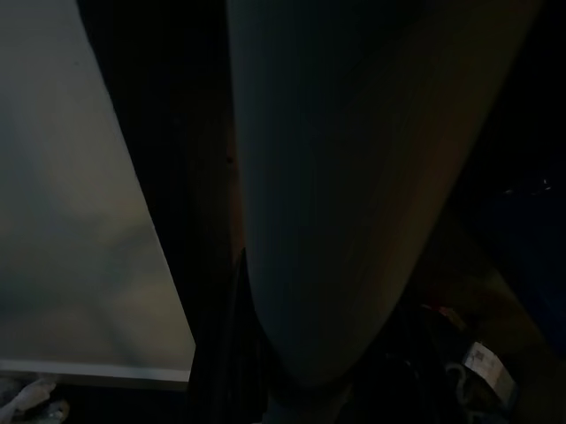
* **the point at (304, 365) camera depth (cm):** 7.0
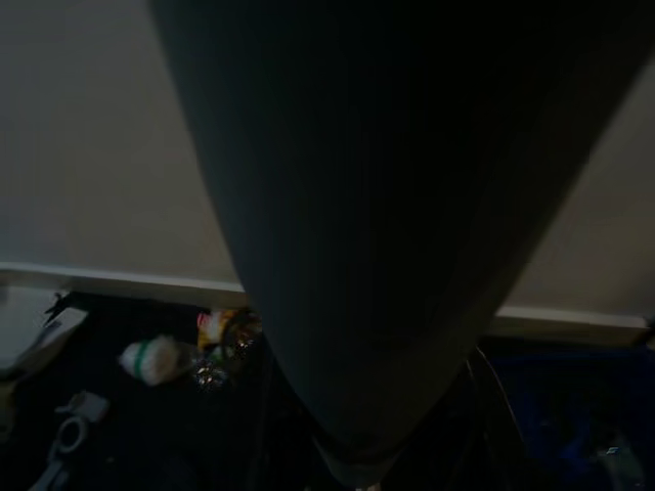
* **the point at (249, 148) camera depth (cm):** 4.7
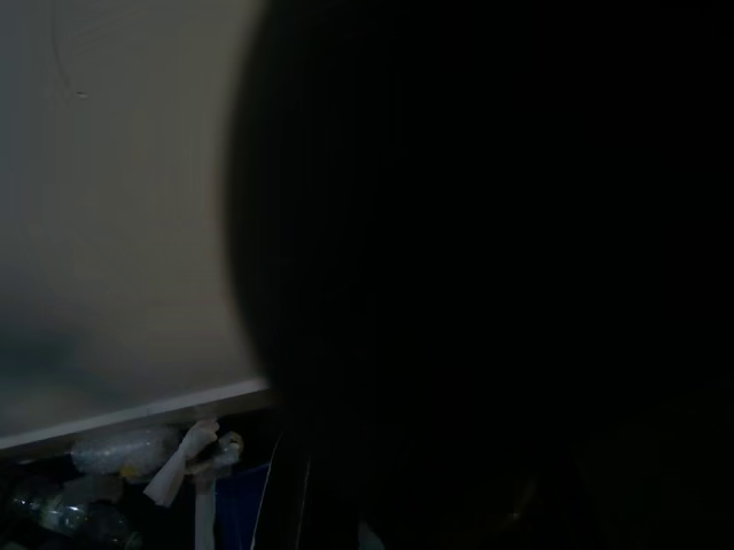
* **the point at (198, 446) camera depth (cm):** 65.3
